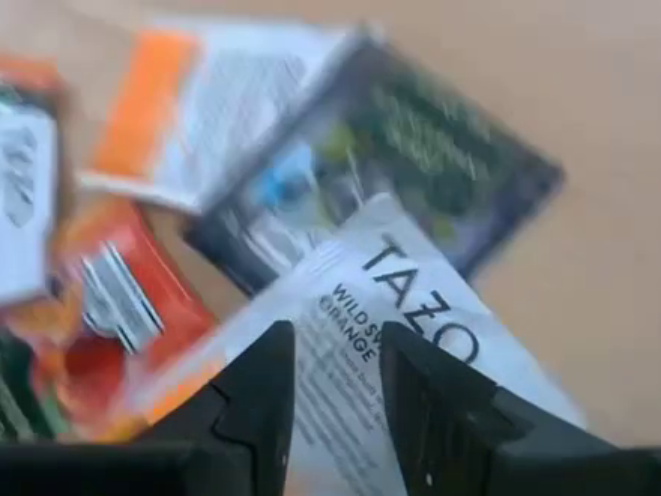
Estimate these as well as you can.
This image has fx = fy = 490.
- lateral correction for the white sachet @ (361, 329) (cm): right: 0.5
